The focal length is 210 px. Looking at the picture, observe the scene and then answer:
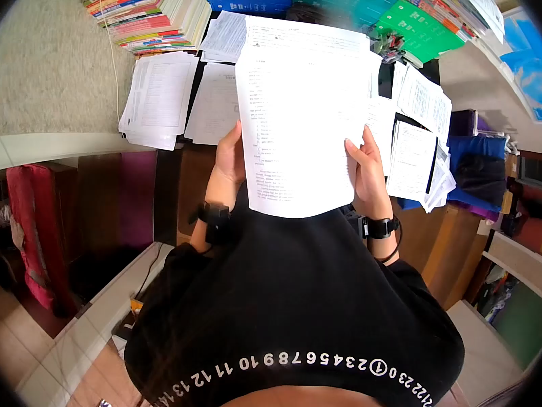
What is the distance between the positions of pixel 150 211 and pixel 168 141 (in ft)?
3.548

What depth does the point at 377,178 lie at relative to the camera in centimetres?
30.7

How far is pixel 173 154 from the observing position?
1.416 metres

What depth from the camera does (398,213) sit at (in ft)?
4.859

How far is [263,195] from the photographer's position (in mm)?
308

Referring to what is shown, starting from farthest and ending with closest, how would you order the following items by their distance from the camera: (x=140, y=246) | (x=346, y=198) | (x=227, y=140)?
1. (x=140, y=246)
2. (x=346, y=198)
3. (x=227, y=140)

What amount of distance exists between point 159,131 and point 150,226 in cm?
117.8

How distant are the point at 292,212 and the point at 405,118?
0.695 metres

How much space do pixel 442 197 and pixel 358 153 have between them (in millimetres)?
1178

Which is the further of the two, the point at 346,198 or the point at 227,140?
the point at 346,198

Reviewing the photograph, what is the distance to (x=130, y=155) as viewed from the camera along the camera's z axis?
1.405m

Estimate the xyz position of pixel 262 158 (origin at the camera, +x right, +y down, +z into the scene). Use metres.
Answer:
(-0.011, -0.061, 0.278)

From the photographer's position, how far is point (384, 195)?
1.039 feet

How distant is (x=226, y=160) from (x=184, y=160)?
1253 mm

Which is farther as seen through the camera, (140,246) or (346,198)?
(140,246)

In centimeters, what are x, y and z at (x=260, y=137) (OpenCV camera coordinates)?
(-1.4, -8.7, 26.6)

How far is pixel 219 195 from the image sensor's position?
364 millimetres

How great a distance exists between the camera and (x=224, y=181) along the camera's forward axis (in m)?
0.355

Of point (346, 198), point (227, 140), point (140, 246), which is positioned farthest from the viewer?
point (140, 246)

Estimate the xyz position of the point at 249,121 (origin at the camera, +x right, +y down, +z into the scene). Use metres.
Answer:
(-0.028, -0.107, 0.258)

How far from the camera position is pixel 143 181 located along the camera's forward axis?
1.438 meters

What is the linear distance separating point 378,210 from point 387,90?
23.44 inches
